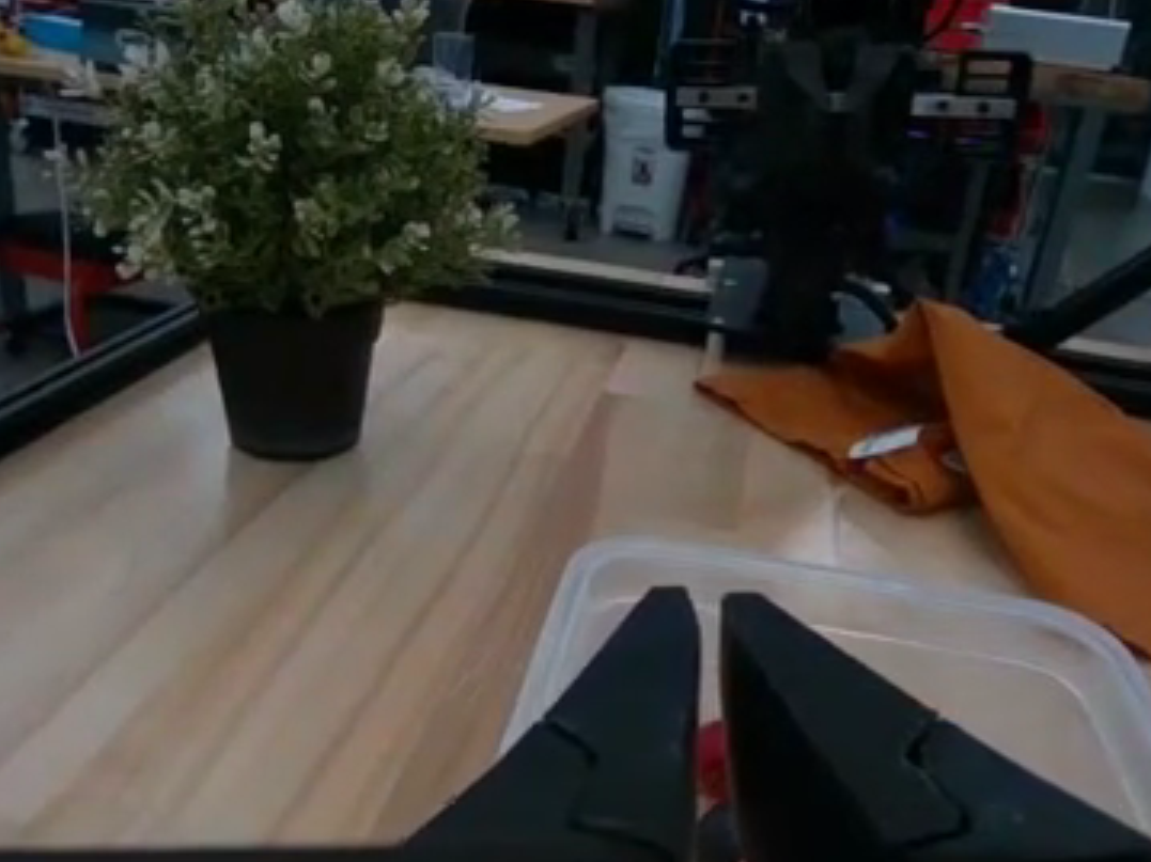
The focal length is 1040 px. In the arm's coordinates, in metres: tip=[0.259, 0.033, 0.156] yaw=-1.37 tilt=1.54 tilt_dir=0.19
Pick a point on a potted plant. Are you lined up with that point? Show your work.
Potted plant: at (277, 184)
Going straight down, the gripper lands: below the image
Error right in the image: about -0.147 m
Error up in the image: about 0.333 m
Image right, in the arm's axes = (cos(yaw), sin(yaw)) = (cos(-1.37), sin(-1.37)) = (0.199, -0.980)
Image up, in the arm's axes = (-sin(yaw), cos(yaw)) = (0.980, 0.199)
Move = error right * image right + error up * image up = -0.147 * (0.199, -0.980) + 0.333 * (0.980, 0.199) = (0.297, 0.210) m
New position = tip + move = (0.259, 0.033) + (0.297, 0.210) = (0.556, 0.243) m
Distance to move = sqrt(0.297^2 + 0.210^2) = 0.364 m
Lined up (within 0.02 m)? 0.364 >= 0.02, so no
